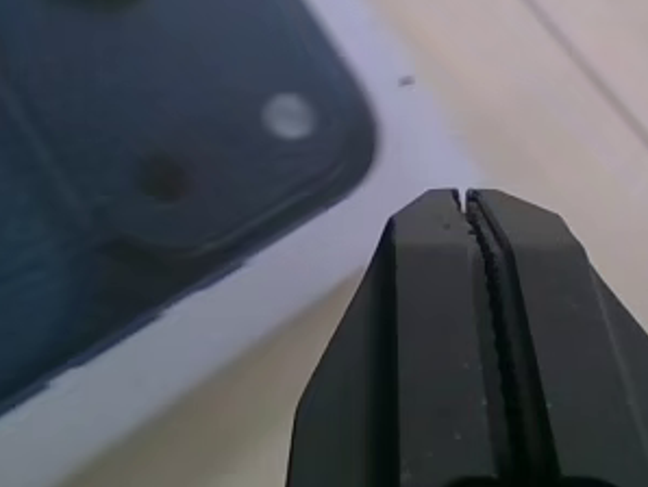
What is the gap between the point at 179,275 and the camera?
0.378ft

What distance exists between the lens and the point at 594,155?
0.626 feet

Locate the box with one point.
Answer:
[118, 355]

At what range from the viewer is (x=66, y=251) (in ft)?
0.36

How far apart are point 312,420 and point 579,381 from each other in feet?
0.07

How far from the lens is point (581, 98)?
7.76 inches

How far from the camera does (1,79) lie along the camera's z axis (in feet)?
0.38

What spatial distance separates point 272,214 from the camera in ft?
0.41

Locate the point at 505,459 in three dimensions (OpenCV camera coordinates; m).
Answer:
(0.013, 0.015, 0.061)

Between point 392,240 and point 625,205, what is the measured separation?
125 millimetres

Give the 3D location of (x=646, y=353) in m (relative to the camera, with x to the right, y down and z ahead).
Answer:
(0.026, 0.009, 0.069)

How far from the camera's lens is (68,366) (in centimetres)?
10.7

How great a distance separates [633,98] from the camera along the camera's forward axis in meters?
0.20
